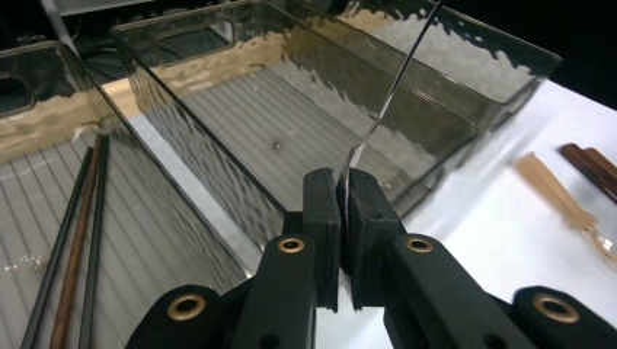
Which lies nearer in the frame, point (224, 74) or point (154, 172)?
point (154, 172)

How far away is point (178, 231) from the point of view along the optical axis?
22.2 centimetres

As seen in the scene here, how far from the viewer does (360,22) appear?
18.36 inches

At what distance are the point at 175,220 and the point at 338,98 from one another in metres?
0.197

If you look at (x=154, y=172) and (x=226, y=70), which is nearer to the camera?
(x=154, y=172)

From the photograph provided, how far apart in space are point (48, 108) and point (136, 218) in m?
0.124

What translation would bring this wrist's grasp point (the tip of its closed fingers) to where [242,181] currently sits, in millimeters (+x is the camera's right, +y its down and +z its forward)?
(-48, -4, 68)

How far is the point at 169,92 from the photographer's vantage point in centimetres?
21.0

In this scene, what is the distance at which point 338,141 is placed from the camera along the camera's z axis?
0.306 metres

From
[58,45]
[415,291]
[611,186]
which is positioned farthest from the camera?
[611,186]

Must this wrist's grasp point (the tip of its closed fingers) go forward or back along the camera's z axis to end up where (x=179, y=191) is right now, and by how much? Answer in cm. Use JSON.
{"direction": "forward", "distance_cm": 4.5}

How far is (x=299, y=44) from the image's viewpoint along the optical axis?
0.343 meters

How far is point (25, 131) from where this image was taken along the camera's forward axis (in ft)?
0.816

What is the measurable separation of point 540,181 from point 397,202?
0.208 meters

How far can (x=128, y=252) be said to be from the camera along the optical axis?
0.210 m

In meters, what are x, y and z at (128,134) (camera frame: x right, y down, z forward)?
(-0.109, -0.024, 0.191)

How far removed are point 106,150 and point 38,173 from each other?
0.160ft

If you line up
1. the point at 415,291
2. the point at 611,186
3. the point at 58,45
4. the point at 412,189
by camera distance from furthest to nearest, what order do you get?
the point at 611,186 > the point at 58,45 > the point at 412,189 > the point at 415,291

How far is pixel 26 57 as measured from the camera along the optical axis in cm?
22.5

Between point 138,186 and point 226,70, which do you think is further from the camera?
point 226,70

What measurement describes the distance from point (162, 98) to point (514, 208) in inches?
12.03

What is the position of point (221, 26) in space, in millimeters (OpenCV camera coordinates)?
(-89, -151, 322)

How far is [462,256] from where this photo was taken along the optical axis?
24.1 cm

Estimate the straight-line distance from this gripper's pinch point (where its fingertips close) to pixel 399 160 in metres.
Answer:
0.197

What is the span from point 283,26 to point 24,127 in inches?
9.82

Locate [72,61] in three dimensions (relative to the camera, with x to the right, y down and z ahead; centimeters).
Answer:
(-18.0, -8.6, 23.8)

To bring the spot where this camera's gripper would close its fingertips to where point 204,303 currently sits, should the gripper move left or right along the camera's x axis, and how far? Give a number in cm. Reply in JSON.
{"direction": "left", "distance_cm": 2.8}
